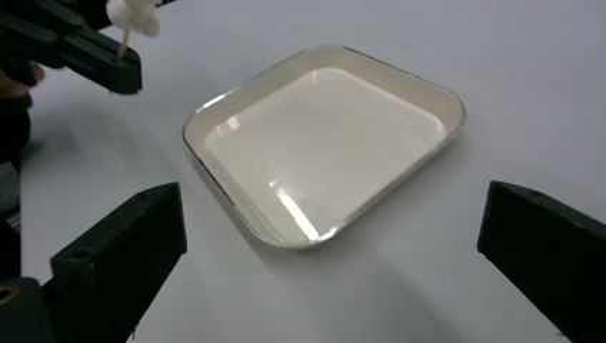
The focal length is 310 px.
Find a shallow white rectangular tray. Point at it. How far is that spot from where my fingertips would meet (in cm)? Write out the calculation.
Where the fingertips would meet: at (326, 189), depth ≈ 11.2 cm
Shallow white rectangular tray: at (306, 142), depth ≈ 21.5 cm
Ahead = object depth − fingertip depth = 21.5 − 11.2 = 10.3 cm
Right of the fingertips ≈ -0.6 cm
Down from the fingertips ≈ -2.7 cm
Total distance = √(ahead² + right² + down²) = √(10.3² + (-0.6)² + (-2.7)²) = 10.7 cm
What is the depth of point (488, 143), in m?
0.189
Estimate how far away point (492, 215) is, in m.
0.086
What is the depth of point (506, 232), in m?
0.081
